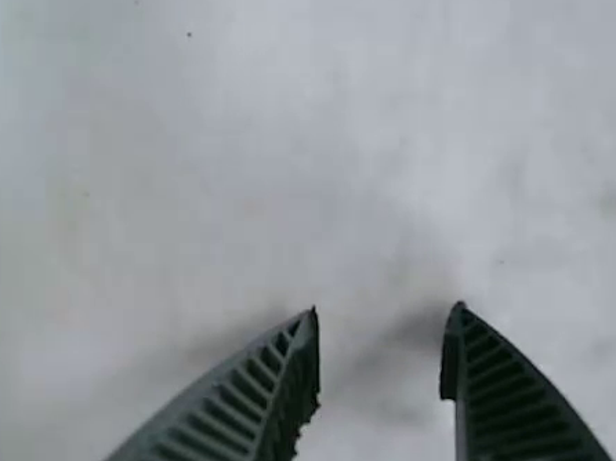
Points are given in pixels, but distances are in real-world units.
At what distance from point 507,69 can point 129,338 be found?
98mm

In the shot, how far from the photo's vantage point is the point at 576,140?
0.122 meters

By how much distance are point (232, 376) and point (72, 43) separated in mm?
81

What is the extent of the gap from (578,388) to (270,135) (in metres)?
0.082

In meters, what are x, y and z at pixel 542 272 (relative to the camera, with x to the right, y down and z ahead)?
(0.048, 0.009, 0.125)

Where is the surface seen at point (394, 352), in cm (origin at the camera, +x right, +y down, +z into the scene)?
(1.8, 2.6, 13.1)

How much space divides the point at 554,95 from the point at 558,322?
0.151 feet

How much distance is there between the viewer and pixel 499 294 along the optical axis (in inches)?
4.98

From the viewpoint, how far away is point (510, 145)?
124 millimetres

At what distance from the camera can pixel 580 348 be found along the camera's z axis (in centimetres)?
12.5

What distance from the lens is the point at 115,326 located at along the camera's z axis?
0.139 meters

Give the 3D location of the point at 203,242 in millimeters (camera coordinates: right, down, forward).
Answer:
(-22, 2, 135)

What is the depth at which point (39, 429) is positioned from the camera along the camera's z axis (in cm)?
14.3

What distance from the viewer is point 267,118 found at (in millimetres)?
132

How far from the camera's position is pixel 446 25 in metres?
0.125

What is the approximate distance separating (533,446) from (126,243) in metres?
0.092

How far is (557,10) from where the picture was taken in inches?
4.77
